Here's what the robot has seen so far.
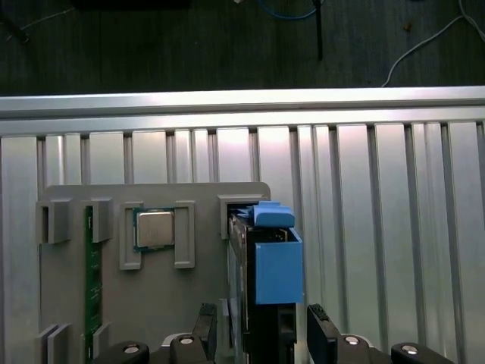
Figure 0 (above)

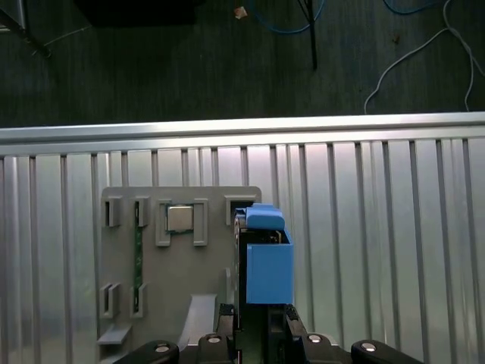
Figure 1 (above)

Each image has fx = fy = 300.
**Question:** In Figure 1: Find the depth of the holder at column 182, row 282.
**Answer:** 383 mm

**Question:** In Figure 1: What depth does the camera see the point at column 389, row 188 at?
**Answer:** 413 mm

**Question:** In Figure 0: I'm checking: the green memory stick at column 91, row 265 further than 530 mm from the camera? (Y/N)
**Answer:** N

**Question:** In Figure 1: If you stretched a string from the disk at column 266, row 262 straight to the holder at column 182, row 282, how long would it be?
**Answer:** 286 mm

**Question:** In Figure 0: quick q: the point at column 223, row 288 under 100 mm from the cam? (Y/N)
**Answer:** N

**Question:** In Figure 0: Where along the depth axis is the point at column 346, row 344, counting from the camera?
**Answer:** 100 mm

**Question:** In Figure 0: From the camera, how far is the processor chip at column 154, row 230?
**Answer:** 262 mm

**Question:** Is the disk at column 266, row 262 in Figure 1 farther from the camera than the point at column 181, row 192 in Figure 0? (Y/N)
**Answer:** N

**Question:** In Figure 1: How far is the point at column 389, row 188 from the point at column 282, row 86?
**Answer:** 913 mm

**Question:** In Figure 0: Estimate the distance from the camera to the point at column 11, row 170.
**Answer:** 269 mm

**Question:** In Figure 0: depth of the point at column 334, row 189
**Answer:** 295 mm

